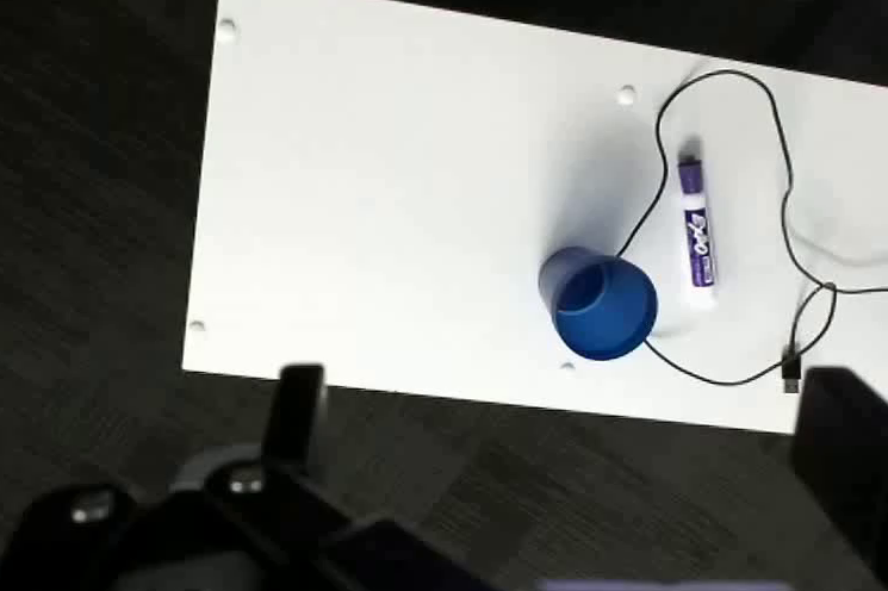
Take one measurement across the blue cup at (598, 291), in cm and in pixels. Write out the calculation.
Real size ≈ 7.5 cm
Edges: (579, 355), (609, 256)
Size in pixels = √((609 − 579)² + (355 − 256)²) = 103 px
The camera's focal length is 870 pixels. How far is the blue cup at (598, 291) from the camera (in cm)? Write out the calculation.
Distance from the camera = focal length × real size / size in pixels = 870 × 7.5 / 103 = 63.3 cm
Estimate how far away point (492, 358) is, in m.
0.709
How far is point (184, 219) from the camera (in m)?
1.292
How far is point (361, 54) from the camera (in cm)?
63.8
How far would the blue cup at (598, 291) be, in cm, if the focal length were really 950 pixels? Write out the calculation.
Distance from the camera = focal length × real size / size in pixels = 950 × 7.5 / 103 = 69.2 cm
